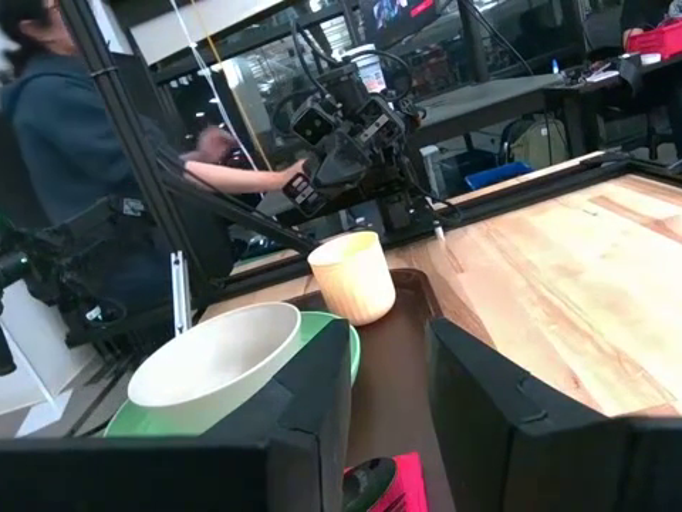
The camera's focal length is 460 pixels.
Prompt: Depth comparison between point (637, 286) and point (648, 24): which is farther?
Response: point (648, 24)

Prompt: How far off is point (314, 209) from whoever took this picture, in mm? Roughly is fine.
Response: approximately 634 mm

Prompt: How much distance separates the camera from point (358, 393), in mm? Roughly is fine.
Response: approximately 426 mm

Prompt: So how far away from us is point (520, 233) in this picture, in mm? Roughly is fine.
Response: approximately 650 mm

